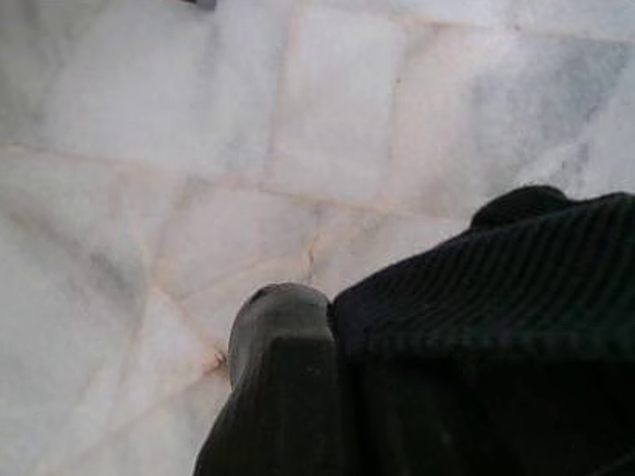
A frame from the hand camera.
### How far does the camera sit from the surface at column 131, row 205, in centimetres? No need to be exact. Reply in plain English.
The surface at column 131, row 205 sits 78 cm from the camera.

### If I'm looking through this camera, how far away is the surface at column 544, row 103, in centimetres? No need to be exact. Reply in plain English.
The distance between the lens and the surface at column 544, row 103 is 72 cm.

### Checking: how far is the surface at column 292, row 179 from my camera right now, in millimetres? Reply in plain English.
Looking through the camera, the surface at column 292, row 179 is about 751 mm away.

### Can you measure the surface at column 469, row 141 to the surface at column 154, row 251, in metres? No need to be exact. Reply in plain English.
A straight line from the surface at column 469, row 141 to the surface at column 154, row 251 would be 0.40 m long.

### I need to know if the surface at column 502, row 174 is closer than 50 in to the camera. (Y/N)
Y

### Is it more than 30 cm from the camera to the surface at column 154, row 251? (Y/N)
Y

